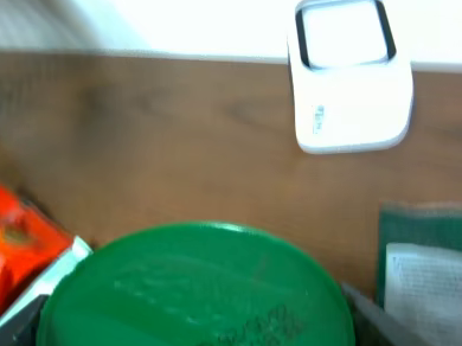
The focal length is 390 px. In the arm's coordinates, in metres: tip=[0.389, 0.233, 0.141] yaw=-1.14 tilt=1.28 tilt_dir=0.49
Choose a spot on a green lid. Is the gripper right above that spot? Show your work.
Green lid: pixel (198, 312)
Going straight down, the gripper lands at: (184, 325)
Offset right in the picture ≈ 0.006 m
Offset up in the picture ≈ -0.005 m (as if seen from straight overhead; perspective puts the point's pixel above the landing spot)
Picture right, in the arm's axes = (cos(yaw), sin(yaw)) = (cos(-1.14), sin(-1.14)) = (0.418, -0.909)
Picture up, in the arm's axes = (-sin(yaw), cos(yaw)) = (0.909, 0.418)
Move = offset right × picture right + offset up × picture up = 0.006 × (0.418, -0.909) + (-0.005) × (0.909, 0.418) = (-0.002, -0.008) m
Goal = tip + move = (0.389, 0.233) + (-0.002, -0.008) = (0.387, 0.225) m
Distance to move = √((-0.002)² + (-0.008)²) = 0.008 m
Lined up (within 0.02 m)? 0.008 < 0.02, so yes
